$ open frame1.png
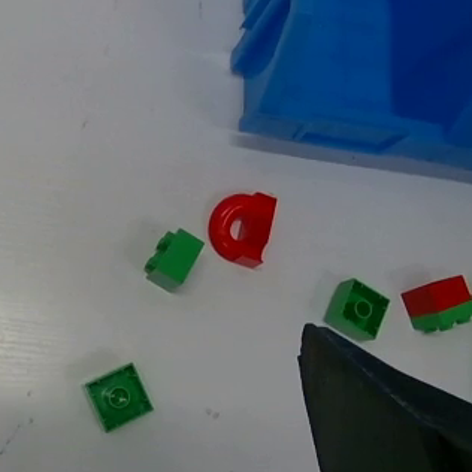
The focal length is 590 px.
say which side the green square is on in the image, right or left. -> Left
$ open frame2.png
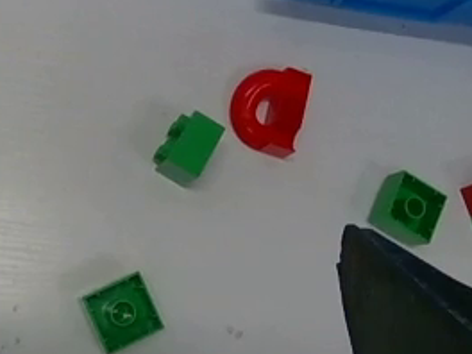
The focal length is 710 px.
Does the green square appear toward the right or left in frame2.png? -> Left
